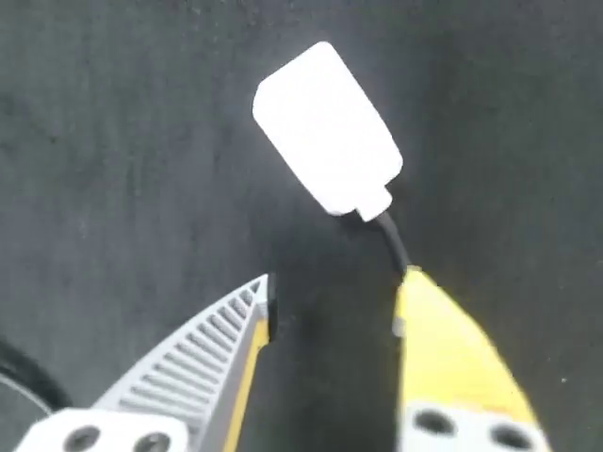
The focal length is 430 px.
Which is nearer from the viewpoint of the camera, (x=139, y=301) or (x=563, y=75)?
(x=139, y=301)

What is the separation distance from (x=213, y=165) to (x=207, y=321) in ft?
0.214

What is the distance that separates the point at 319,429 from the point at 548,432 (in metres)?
0.097

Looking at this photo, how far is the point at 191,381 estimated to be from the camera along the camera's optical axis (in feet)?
0.287

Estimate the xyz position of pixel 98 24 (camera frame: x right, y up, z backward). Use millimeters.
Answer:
(-68, 69, -149)

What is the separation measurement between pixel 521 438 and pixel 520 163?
133 mm

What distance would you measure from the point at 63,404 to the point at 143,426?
9.5 cm

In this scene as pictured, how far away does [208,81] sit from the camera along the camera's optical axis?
155 millimetres

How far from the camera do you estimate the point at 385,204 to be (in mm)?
151

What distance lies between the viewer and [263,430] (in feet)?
0.508

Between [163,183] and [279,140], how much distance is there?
0.044 m

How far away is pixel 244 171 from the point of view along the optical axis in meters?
0.157

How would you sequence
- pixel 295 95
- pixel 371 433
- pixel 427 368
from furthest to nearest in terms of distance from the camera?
1. pixel 371 433
2. pixel 295 95
3. pixel 427 368

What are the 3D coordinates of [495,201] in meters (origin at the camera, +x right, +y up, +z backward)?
(0.081, 0.009, -0.173)

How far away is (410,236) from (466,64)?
7.3 cm

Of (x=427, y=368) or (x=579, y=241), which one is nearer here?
(x=427, y=368)

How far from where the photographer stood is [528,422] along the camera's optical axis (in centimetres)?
7.5

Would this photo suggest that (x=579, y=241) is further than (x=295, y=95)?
Yes

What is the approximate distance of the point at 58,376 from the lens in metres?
0.144

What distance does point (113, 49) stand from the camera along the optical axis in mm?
150

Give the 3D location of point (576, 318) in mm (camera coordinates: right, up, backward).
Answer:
(118, -40, -178)

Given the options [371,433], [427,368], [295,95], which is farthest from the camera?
[371,433]

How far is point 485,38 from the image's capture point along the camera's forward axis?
0.174m
